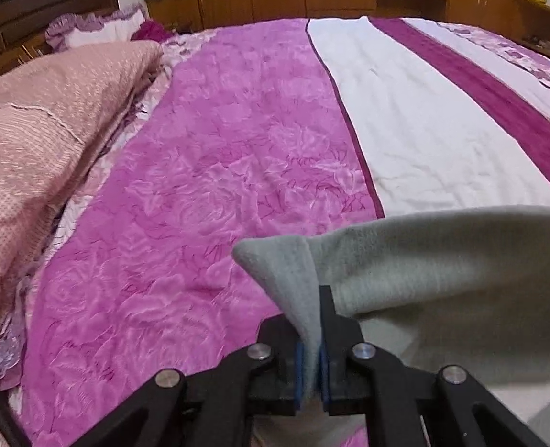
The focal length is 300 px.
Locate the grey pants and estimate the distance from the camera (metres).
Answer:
(484,255), 0.128 metres

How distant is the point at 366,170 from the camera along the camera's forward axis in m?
0.34

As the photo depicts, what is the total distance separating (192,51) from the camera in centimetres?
91.7

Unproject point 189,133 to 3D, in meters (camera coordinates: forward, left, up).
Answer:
(0.458, 0.146, 0.149)

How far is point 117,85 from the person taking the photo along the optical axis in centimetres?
50.4

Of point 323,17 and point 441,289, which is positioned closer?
point 441,289

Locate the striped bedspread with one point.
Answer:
[231,178]

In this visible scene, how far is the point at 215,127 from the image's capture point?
0.46 meters

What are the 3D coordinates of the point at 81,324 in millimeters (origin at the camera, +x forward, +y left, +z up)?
(240, 202, -103)

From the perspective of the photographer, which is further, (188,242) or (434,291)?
(188,242)

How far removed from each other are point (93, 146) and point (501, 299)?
598 mm

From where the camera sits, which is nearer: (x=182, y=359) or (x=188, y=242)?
(x=182, y=359)

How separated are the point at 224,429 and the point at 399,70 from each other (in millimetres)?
699

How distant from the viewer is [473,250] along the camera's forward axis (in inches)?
5.11

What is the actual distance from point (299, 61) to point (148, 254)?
0.58 m

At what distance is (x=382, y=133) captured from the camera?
0.39 m

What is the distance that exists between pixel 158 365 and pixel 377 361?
211 mm

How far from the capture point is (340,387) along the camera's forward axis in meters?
0.07

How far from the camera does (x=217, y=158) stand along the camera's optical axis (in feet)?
1.31
